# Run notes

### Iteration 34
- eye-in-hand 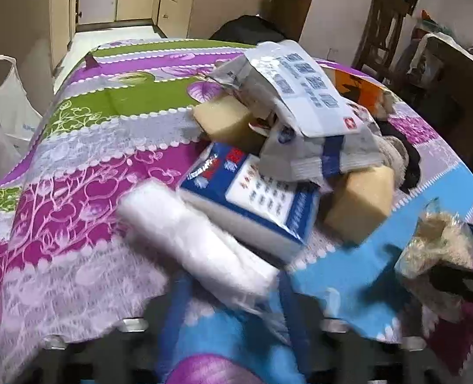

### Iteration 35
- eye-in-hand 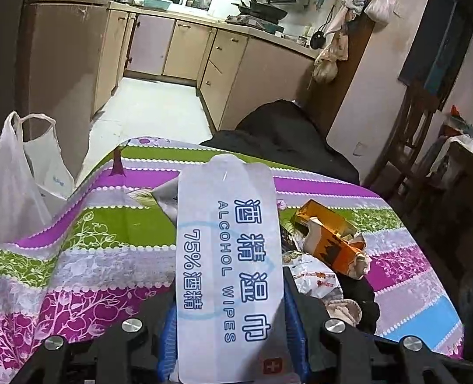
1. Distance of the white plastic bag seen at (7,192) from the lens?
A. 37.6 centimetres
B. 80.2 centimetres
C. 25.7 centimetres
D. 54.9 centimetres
A. 37.6 centimetres
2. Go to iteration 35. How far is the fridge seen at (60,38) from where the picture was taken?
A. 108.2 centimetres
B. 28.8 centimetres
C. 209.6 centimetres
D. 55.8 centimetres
D. 55.8 centimetres
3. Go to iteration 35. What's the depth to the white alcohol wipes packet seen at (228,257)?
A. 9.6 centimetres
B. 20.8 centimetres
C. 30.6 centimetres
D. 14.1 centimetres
A. 9.6 centimetres
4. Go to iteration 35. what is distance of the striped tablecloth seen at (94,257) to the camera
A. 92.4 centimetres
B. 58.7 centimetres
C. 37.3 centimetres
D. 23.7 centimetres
D. 23.7 centimetres
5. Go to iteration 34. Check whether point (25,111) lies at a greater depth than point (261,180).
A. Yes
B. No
A. Yes
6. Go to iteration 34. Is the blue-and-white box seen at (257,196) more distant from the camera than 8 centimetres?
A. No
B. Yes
B. Yes
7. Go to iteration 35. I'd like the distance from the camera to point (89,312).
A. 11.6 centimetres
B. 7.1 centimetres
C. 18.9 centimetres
C. 18.9 centimetres
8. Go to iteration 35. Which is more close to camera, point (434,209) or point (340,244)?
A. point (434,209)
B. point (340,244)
B. point (340,244)
